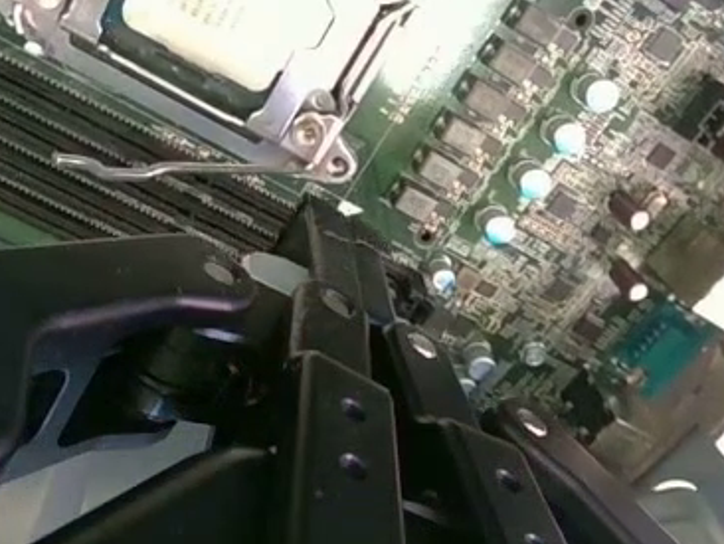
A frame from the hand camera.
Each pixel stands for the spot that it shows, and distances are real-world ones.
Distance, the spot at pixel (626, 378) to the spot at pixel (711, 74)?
0.090m

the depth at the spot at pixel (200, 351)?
0.104m

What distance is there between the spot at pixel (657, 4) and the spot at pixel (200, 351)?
0.151m

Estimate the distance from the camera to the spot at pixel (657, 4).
0.198m

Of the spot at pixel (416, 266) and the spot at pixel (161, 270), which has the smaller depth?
the spot at pixel (161, 270)

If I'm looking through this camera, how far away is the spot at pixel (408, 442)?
0.106m

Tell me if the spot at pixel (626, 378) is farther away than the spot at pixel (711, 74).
yep

